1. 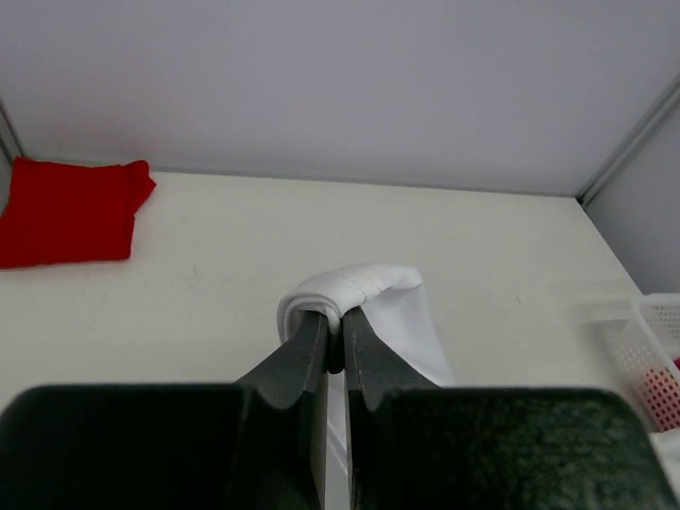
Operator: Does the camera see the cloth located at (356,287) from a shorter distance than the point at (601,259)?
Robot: yes
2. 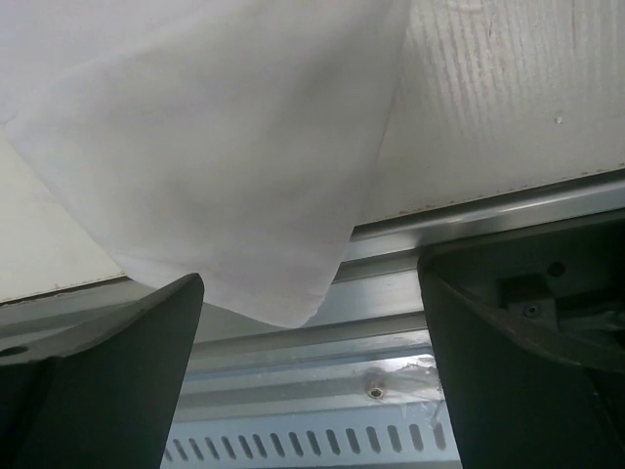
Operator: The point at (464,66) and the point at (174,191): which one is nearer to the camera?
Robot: the point at (464,66)
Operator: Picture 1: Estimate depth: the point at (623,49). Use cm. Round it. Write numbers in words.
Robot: seventy-four centimetres
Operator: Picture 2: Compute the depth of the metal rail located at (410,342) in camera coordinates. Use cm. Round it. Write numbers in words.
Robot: seventeen centimetres
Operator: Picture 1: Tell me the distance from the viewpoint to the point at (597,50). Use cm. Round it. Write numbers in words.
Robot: seventy-four centimetres
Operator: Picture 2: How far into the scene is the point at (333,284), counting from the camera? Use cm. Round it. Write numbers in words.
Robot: seventeen centimetres
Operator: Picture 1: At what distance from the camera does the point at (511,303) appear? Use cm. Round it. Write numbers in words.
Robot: seventy-two centimetres
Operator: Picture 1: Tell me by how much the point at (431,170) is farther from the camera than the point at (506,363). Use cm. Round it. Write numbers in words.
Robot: twenty-six centimetres
